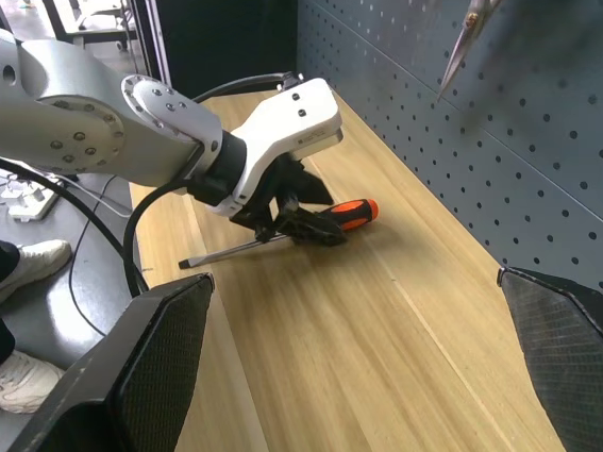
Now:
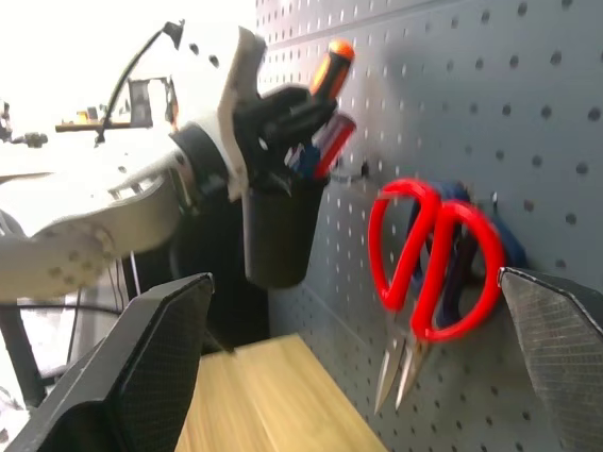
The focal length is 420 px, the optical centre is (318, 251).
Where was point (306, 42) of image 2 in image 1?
out of view
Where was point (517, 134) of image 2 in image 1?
out of view
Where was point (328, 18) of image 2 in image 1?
out of view
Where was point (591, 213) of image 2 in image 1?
out of view
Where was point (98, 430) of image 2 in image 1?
on the gripper
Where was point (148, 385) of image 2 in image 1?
on the gripper
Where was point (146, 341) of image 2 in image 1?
on the gripper
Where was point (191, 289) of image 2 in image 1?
on the gripper
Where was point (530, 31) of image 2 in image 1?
out of view
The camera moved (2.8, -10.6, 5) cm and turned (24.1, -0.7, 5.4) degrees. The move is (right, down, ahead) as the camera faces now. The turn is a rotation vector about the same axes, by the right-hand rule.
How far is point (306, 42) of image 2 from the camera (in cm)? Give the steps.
Match in image 1: out of view, so can't triangulate
Depth ≈ 41.7 cm
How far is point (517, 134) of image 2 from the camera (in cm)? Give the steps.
Match in image 1: out of view, so can't triangulate
Depth ≈ 21.5 cm
